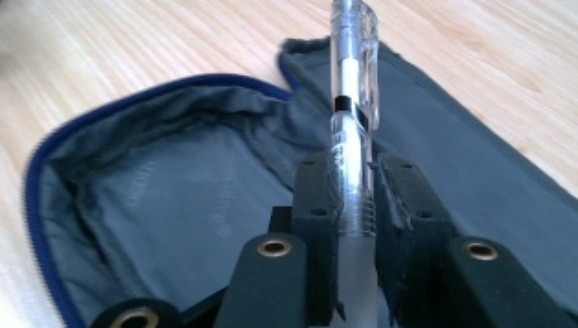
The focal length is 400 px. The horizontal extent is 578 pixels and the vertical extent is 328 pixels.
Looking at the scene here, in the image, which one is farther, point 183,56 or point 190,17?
point 190,17

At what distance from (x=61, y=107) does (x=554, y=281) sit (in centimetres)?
26.5

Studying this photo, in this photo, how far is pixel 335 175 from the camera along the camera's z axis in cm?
9.8

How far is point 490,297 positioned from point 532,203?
16.0 cm

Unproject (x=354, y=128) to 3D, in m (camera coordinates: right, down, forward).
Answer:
(0.017, -0.009, 0.105)

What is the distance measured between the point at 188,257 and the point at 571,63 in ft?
1.00

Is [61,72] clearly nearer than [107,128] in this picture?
No

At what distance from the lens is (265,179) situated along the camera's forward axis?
21.0 centimetres

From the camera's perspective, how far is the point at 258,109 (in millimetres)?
221

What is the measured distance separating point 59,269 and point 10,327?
0.164ft

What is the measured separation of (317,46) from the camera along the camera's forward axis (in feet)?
0.80

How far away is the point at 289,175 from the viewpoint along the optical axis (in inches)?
8.29

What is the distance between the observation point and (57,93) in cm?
24.6

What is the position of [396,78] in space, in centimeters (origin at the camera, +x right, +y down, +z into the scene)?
(6.7, -5.3, 24.4)

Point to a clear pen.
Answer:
[352,100]

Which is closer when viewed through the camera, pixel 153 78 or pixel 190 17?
pixel 153 78

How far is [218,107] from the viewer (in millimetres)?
223

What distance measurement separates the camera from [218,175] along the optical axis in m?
0.21
